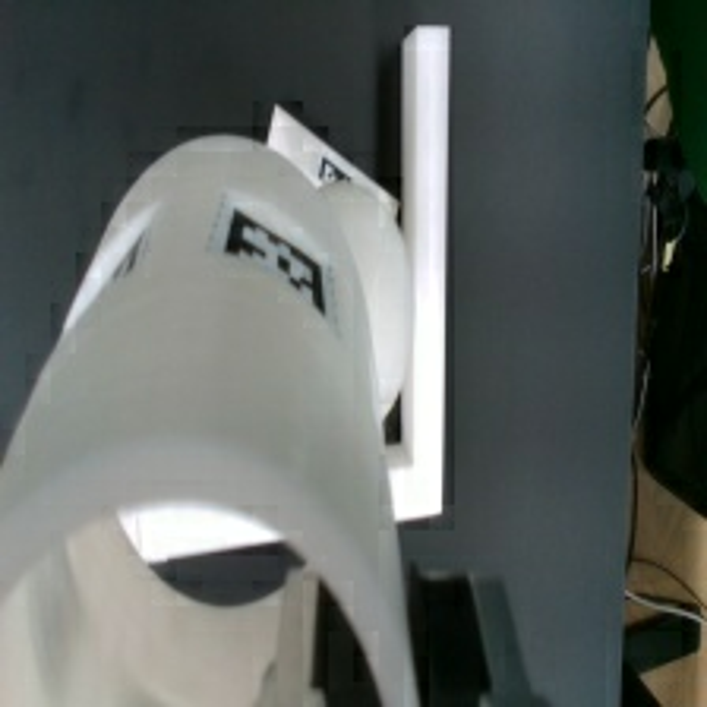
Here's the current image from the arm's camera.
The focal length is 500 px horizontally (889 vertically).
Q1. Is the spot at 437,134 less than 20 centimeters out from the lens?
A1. No.

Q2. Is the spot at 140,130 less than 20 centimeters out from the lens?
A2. No.

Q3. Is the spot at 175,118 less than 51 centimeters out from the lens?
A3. Yes.

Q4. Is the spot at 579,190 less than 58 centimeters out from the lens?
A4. Yes.

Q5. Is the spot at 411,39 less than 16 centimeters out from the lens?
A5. No.

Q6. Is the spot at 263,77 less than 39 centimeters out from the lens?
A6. Yes.

